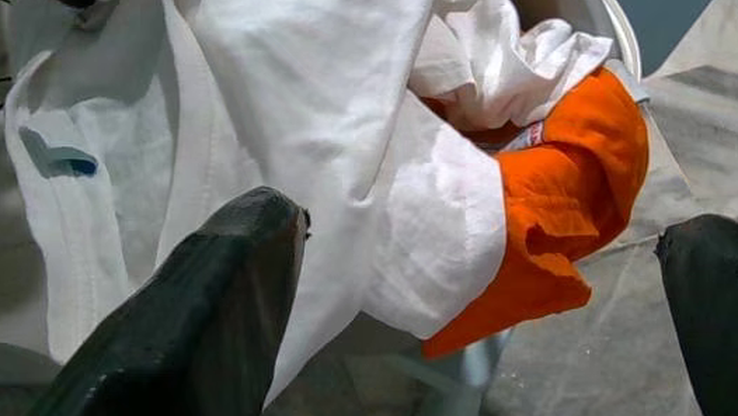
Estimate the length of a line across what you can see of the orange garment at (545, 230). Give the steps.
Real span ~ 15.5 cm
Edge pixels: (509, 326), (607, 69)
Span in pixels = sqrt((607 - 509)**2 + (326 - 69)**2) = 275 px
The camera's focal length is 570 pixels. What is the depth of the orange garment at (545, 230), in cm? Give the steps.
Distance from the camera = focal length * real span / span in pixels = 570 * 15.5 / 275 = 32.1 cm
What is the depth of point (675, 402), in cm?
84.4
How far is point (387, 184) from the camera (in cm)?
25.4
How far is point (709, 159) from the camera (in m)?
1.112
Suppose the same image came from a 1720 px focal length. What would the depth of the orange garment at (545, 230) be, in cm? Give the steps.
Distance from the camera = focal length * real span / span in pixels = 1720 * 15.5 / 275 = 96.9 cm
